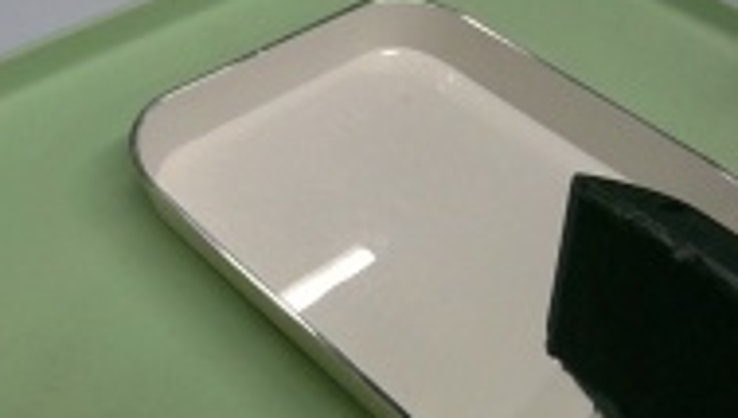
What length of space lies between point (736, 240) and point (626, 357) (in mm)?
16

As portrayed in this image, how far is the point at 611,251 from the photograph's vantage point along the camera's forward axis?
9.6 centimetres

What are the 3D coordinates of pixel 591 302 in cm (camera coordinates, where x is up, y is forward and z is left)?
(-1.0, 9.9, -2.3)

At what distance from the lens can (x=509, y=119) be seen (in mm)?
319

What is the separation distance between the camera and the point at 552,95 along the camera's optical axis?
0.315 metres

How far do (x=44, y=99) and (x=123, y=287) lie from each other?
81 mm

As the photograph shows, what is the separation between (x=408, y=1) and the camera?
32.3 centimetres

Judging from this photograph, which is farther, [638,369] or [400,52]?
[400,52]

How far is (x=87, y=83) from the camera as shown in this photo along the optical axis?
0.275m

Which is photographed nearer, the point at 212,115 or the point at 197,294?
the point at 197,294

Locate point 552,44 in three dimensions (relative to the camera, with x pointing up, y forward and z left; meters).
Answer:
(0.067, 0.361, -0.071)

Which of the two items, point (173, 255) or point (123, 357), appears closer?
point (123, 357)

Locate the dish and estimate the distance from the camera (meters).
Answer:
(427, 216), 0.273 meters

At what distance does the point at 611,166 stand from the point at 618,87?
5.0cm

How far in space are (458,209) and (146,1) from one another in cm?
13.2

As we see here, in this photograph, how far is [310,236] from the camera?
0.254 m

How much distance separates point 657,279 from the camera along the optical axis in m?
0.090

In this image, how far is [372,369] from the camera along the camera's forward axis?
0.227 meters
